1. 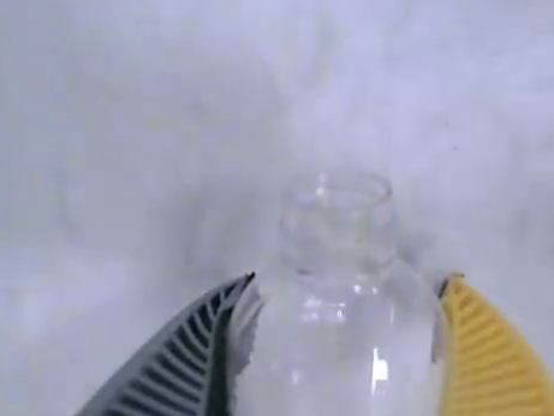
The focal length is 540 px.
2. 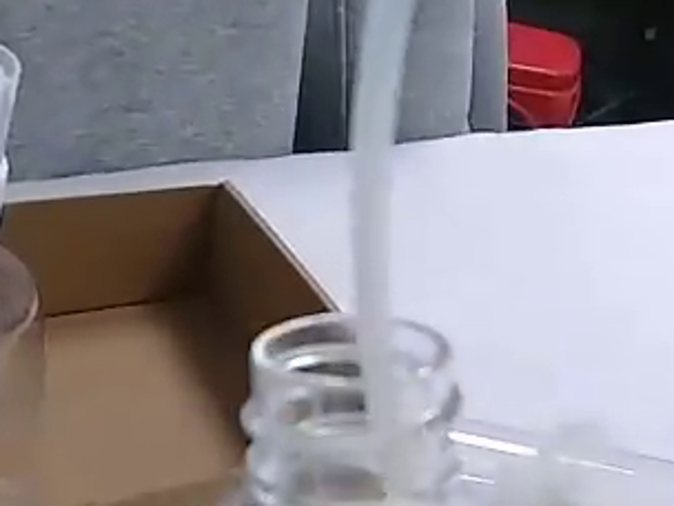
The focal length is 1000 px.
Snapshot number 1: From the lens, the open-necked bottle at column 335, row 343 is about eleven centimetres away.
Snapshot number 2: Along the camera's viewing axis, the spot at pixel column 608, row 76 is two hundred nine centimetres out.
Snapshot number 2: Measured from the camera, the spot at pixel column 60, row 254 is thirty-seven centimetres away.
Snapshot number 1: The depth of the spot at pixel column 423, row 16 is thirteen centimetres.
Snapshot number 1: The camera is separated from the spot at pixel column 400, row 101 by thirteen centimetres.
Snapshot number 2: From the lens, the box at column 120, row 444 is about thirty-two centimetres away.
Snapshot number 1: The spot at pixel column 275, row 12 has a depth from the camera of thirteen centimetres.
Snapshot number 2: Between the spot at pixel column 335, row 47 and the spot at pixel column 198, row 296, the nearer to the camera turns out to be the spot at pixel column 198, row 296.
